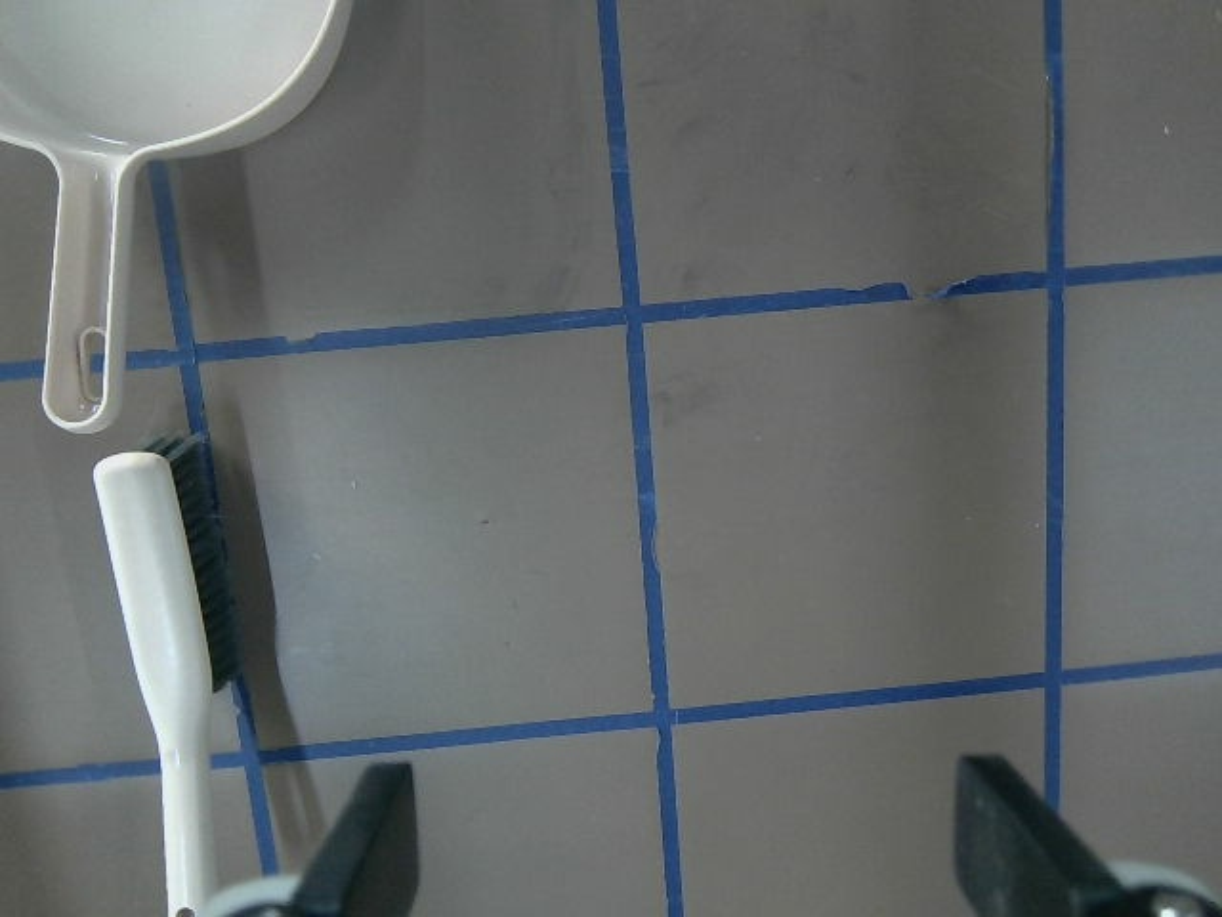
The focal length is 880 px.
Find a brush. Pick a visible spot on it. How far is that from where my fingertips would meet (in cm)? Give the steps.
Where the fingertips would meet: at (682, 784), depth ≈ 16.0 cm
Brush: at (155, 495), depth ≈ 43.4 cm
Forward = object depth − fingertip depth = 43.4 − 16.0 = 27.4 cm
Right of the fingertips ≈ -24.1 cm
Down from the fingertips ≈ -3.9 cm
Total distance = √(forward² + right² + down²) = √(27.4² + (-24.1)² + (-3.9)²) = 36.7 cm
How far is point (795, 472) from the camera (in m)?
0.508
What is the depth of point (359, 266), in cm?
47.7
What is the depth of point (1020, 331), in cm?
49.9
